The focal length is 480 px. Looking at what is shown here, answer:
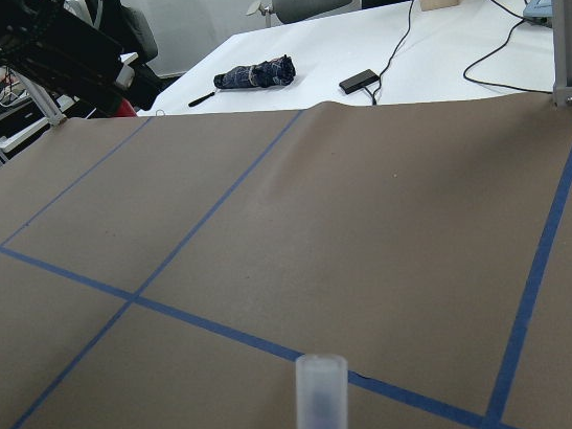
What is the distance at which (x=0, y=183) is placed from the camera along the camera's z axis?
1.074 metres

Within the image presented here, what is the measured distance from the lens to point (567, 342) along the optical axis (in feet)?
1.098

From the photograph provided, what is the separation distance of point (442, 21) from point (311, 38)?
383 mm

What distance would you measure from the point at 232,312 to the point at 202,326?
0.111 ft

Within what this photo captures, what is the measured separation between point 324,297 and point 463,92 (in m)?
0.552

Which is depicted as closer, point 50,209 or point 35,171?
point 50,209

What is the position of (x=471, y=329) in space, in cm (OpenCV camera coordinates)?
(14.2, 8.8, 37.1)

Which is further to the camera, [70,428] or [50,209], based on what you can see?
[50,209]

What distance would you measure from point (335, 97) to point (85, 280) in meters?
0.624

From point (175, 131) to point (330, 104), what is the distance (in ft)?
1.076

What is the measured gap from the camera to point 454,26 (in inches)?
41.42

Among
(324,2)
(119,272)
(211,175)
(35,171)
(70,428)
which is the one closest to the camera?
(70,428)

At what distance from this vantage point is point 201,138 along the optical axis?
840 millimetres

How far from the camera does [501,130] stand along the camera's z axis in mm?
541

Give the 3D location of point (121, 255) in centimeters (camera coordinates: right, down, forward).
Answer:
(-22.1, 5.6, 64.6)

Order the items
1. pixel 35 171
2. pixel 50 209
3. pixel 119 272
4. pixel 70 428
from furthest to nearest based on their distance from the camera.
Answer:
pixel 35 171 > pixel 50 209 > pixel 119 272 > pixel 70 428

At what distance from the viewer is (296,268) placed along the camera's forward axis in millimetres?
496

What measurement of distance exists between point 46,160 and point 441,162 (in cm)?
88.9

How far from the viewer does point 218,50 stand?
1.608 metres

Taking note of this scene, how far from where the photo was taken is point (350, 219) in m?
0.523

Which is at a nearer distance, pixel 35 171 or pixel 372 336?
pixel 372 336

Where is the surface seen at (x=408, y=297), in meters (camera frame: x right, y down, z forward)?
(0.105, 0.072, 0.415)

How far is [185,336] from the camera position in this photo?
19.03 inches
